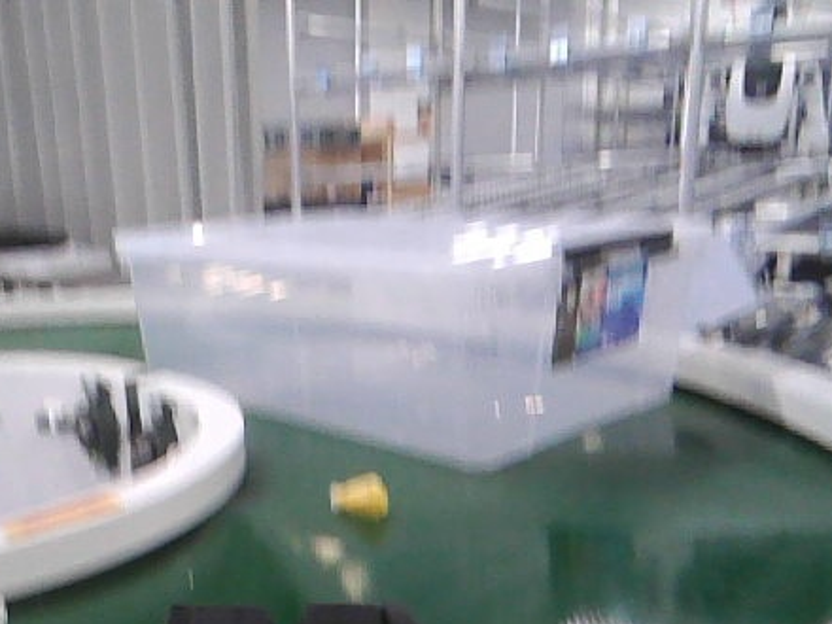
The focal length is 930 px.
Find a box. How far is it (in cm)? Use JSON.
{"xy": [413, 331], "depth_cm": 81.4}
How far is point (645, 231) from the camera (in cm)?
84.5
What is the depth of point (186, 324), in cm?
107.9
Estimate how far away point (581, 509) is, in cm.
69.8
